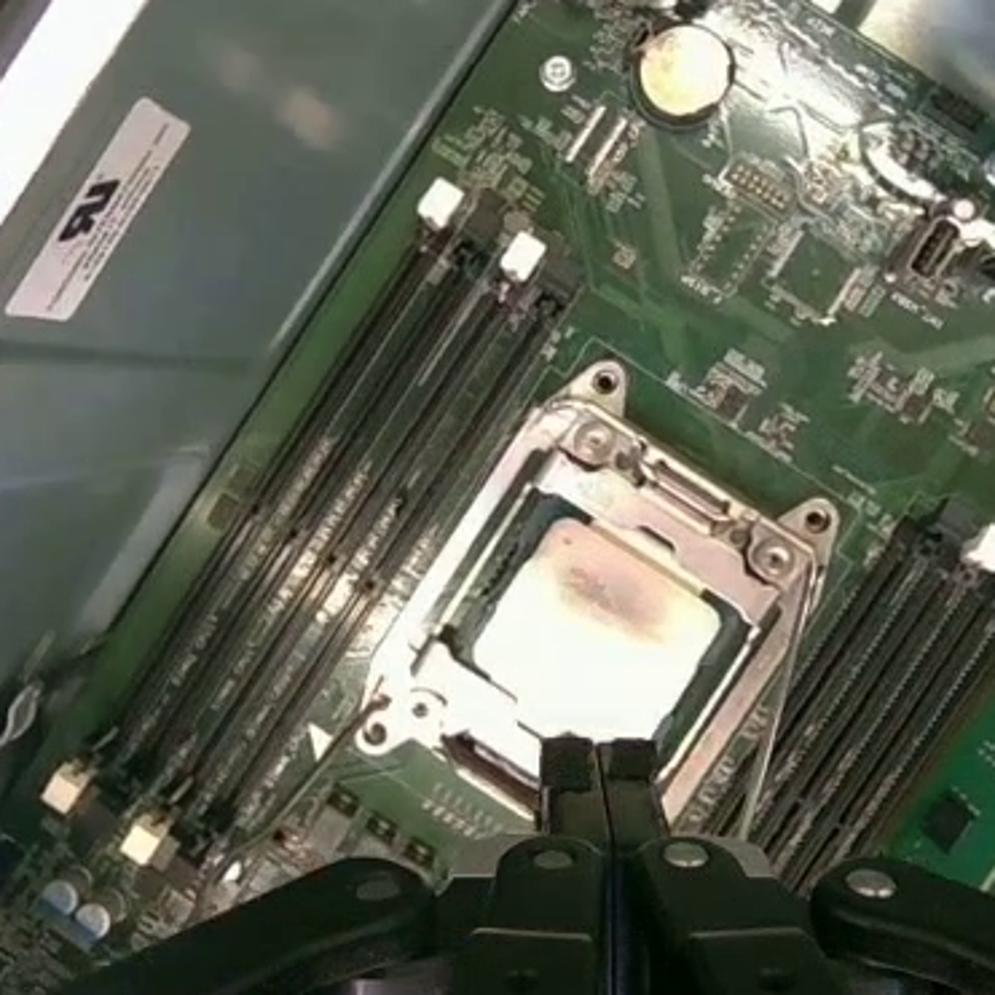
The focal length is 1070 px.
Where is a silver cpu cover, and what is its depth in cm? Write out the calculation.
Position in the image: (607, 599)
Endpoints: (492, 789), (699, 472)
Apparent size = √((699 - 492)² + (789 - 472)²) = 379 px
True size ≈ 8.2 cm
Depth = focal length × true size / apparent size = 1070 × 8.2 / 379 = 23.2 cm
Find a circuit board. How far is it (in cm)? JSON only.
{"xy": [856, 304], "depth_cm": 23.6}
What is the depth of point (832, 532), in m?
0.234
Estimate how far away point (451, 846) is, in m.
0.237
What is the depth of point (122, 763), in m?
0.232
